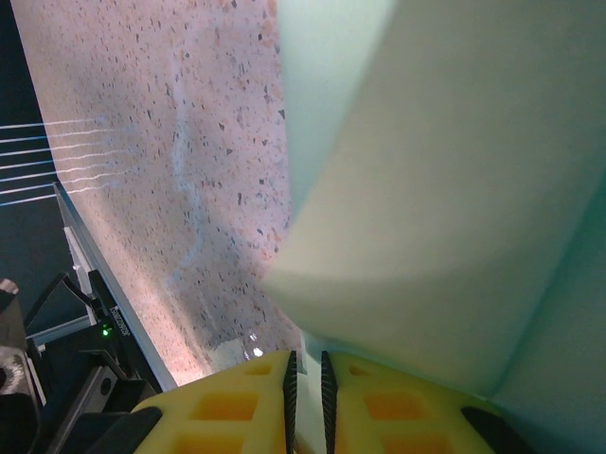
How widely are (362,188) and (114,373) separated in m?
0.13

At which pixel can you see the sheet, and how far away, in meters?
[446, 190], 0.066 meters

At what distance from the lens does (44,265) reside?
0.61 m

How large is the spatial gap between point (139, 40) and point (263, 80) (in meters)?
0.09

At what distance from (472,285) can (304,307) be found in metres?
0.05

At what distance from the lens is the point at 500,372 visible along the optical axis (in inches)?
2.67

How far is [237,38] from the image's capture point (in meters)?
0.09

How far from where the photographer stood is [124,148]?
0.653ft

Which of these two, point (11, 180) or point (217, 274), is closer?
point (217, 274)

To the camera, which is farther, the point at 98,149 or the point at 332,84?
the point at 98,149

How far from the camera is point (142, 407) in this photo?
6.3cm

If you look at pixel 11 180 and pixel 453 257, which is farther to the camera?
pixel 11 180

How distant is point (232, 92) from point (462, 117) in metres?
0.06

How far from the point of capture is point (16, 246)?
0.57 meters

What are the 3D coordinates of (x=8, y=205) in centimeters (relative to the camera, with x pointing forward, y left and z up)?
(53.5, 43.2, 3.7)

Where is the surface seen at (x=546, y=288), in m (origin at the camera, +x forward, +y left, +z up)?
(0.058, -0.038, -0.009)

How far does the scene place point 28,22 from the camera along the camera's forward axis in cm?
33.4

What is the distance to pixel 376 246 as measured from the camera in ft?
0.27
